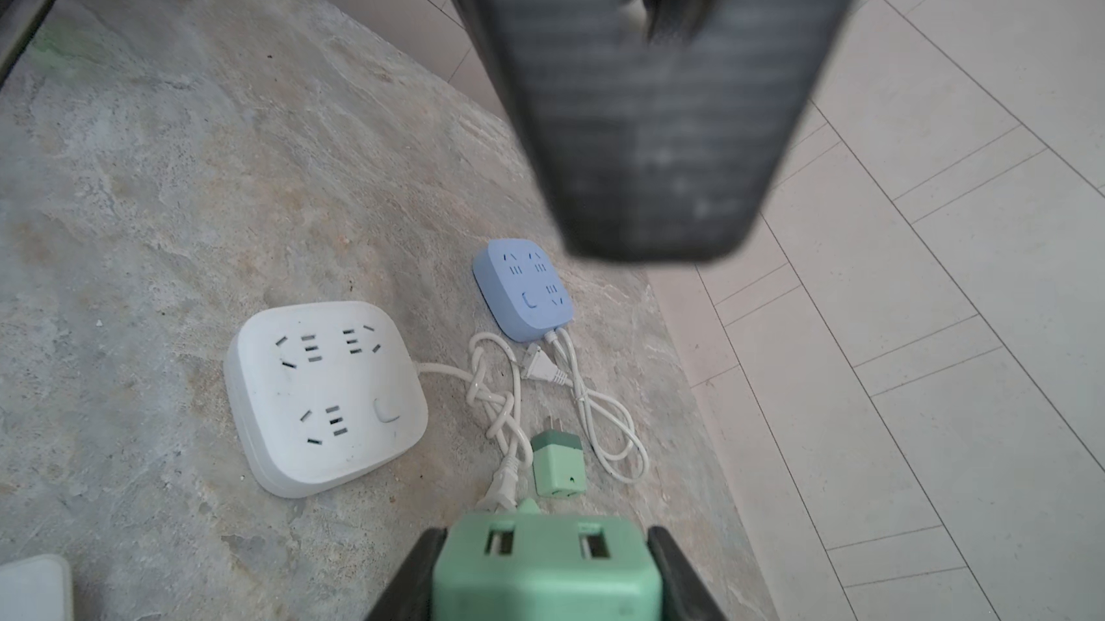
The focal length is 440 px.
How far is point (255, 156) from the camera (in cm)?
32.3
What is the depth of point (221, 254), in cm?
27.1
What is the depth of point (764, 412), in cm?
61.8
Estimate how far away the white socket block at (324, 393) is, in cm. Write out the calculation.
Physical span ≈ 9.8 cm
Edge pixels: (294, 305), (353, 478)
Apparent span = √((353 - 294)² + (478 - 305)²) = 183 px
Depth = focal length × physical span / apparent span = 440 × 9.8 / 183 = 23.6 cm
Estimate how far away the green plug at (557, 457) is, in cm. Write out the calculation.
Physical span ≈ 4.3 cm
Edge pixels: (533, 459), (583, 455)
Apparent span = √((583 - 533)² + (459 - 455)²) = 50 px
Depth = focal length × physical span / apparent span = 440 × 4.3 / 50 = 37.8 cm
